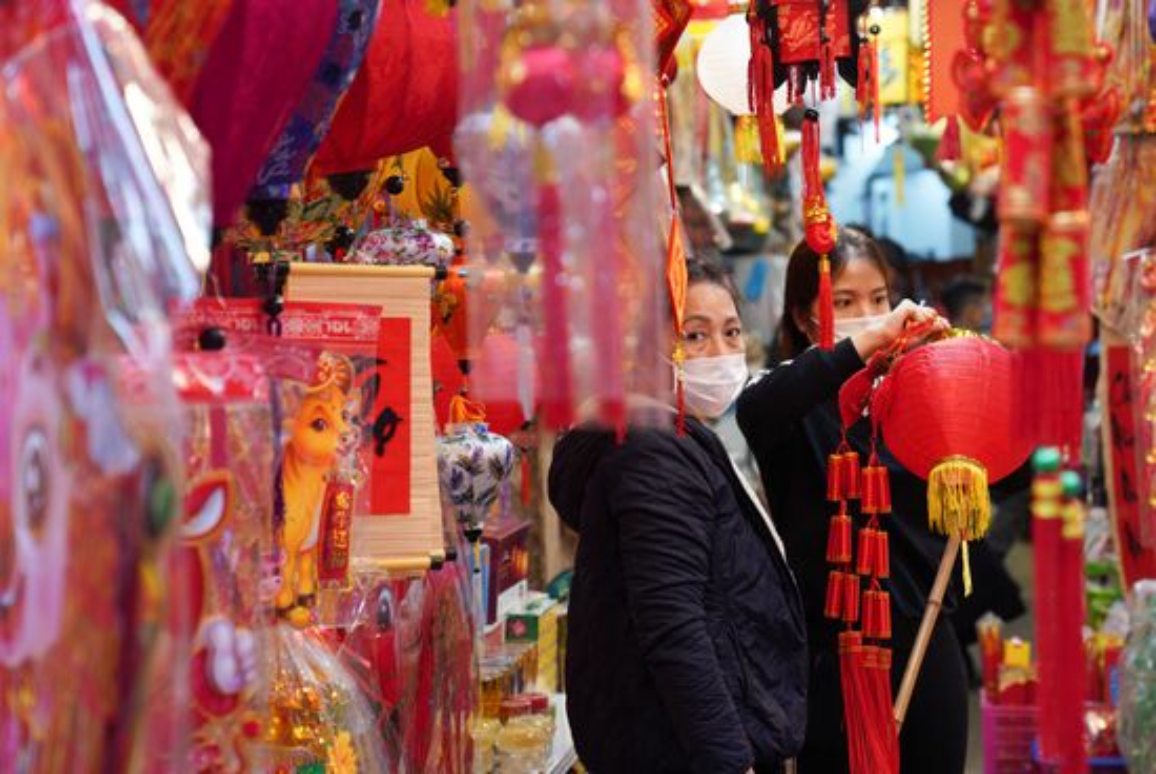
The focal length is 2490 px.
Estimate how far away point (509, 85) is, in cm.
301.6
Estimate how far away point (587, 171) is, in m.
3.018
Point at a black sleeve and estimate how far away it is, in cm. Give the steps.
Pixel: (793, 392)
Edges: (742, 430), (854, 348)
Apparent size = sqrt((854 - 742)**2 + (430 - 348)**2) = 139 px
Real size ~ 26.6 cm
Distance from the camera = focal length * real size / apparent size = 2490 * 26.6 / 139 = 476.5 cm
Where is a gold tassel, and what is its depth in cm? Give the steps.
Pixel: (959, 499)
Edges: (953, 457), (965, 539)
Apparent size = sqrt((965 - 953)**2 + (539 - 457)**2) = 83 px
Real size ~ 14.7 cm
Distance from the camera = focal length * real size / apparent size = 2490 * 14.7 / 83 = 441.0 cm
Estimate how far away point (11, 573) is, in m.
2.887
